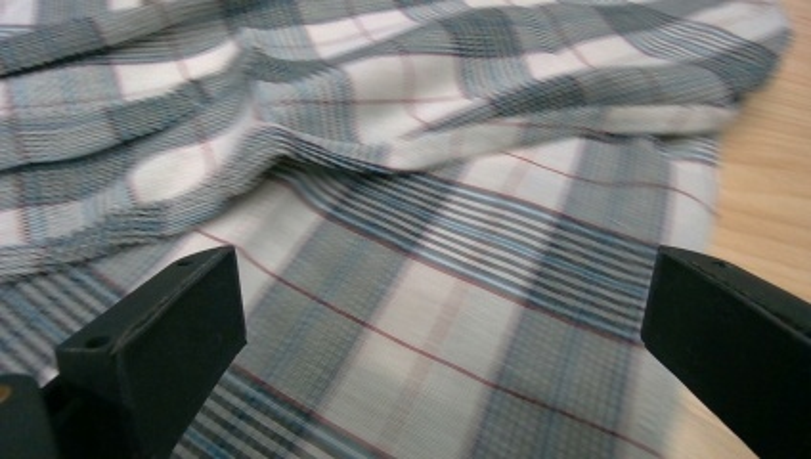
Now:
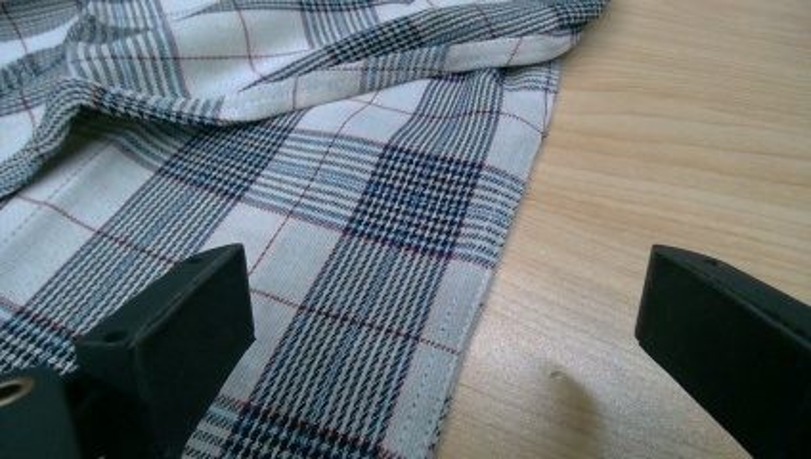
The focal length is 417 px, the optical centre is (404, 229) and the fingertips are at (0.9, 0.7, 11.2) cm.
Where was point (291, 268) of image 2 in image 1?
[479, 341]
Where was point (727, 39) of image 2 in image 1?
out of view
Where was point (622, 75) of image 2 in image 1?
[782, 150]
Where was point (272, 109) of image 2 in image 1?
[435, 160]
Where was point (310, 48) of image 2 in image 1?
[464, 96]
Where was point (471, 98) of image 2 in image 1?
[633, 166]
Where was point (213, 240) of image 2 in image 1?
[392, 299]
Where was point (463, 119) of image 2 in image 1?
[629, 189]
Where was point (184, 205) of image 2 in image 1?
[358, 257]
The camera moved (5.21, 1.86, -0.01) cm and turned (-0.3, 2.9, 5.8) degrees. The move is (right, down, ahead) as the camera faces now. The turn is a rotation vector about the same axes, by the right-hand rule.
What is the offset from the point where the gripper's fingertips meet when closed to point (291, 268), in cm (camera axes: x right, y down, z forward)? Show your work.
Same point in image 1: (479, 341)
Lens distortion: small
Without the rotation = (479, 341) rotated by (0.3, -2.9, -5.8) degrees = (468, 331)
Disparity in x = 468 - 291 = 177 px
Pixels from centre = 468 - 404 = 64 px
Depth = (focal length · move right - pixels from centre · move ahead) / disparity = (417 · 5.21 - 64 · (-0.01)) / 177 = (2172.57 - (-0.64)) / 177 = 2173.21 / 177 = 12.3 cm
Right of the camera = (x - centre x) · depth / focal length = (291 - 404) · 12.3 / 417 = -3.3 cm
Down from the camera = (y - centre y) · depth / focal length = (268 - 229) · 12.3 / 417 = 1.2 cm
Offset = (right, down, depth) - fingertips = (-3.3, 1.2, 12.3) - (0.9, 0.7, 11.2) = (-4.2, 0.5, 1.1) cm
Is that point where the fingertips would close? maybe
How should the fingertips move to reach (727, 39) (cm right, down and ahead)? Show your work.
Same point in image 1: out of view, so can't triangulate
Depth ≈ 20.9 cm
Right of the camera ≈ 16.4 cm
Down from the camera ≈ -9.6 cm
Offset = (right, down, depth) - fingertips = (16.4, -9.6, 20.9) - (0.9, 0.7, 11.2) = (15.5, -10.3, 9.7) cm
Is that point where the fingertips would close? no
